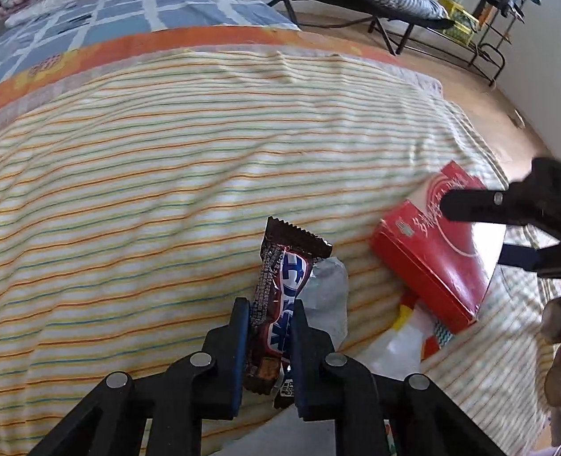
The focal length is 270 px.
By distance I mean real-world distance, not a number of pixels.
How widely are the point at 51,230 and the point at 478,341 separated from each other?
28.1 cm

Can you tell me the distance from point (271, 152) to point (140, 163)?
3.30 inches

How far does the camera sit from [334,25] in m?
1.27

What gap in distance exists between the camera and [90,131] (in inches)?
5.85

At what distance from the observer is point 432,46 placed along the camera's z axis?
1.70 metres

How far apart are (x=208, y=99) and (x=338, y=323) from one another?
0.583 ft

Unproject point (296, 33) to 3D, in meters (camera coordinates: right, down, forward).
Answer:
(0.029, -0.312, 0.358)

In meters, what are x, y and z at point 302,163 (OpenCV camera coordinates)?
(0.015, -0.042, 0.176)

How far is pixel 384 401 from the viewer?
0.06 meters

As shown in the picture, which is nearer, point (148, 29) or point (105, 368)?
point (105, 368)

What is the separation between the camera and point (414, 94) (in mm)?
295

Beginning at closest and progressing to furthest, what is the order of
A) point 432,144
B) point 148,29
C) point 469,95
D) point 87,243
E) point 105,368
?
point 105,368 → point 87,243 → point 432,144 → point 148,29 → point 469,95

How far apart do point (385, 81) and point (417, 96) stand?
0.05m

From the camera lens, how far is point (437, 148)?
240 millimetres

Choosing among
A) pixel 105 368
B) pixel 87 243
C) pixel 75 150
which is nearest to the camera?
pixel 105 368

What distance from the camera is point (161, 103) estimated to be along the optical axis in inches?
6.88

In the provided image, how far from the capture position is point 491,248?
0.468ft

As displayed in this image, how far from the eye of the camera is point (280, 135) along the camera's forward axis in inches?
7.27

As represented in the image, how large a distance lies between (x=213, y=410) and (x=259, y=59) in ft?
0.90

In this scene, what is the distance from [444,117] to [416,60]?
154.1 centimetres

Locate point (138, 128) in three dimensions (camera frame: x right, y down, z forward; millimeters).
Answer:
(-95, -69, 159)

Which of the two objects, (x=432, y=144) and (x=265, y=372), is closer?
(x=265, y=372)

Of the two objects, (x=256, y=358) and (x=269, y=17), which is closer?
(x=256, y=358)
